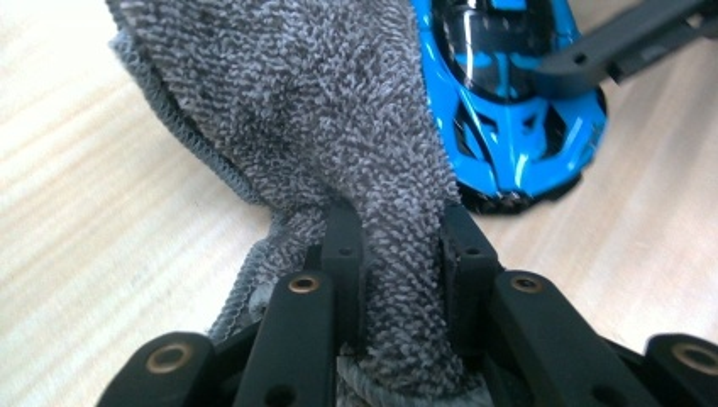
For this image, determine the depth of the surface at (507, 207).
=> about 0.125 m
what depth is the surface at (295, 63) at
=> about 0.080 m
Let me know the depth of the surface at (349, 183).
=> about 0.082 m
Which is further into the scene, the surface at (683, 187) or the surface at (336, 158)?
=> the surface at (683, 187)
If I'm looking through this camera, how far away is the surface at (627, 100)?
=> about 0.157 m
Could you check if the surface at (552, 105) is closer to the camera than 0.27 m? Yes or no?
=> yes
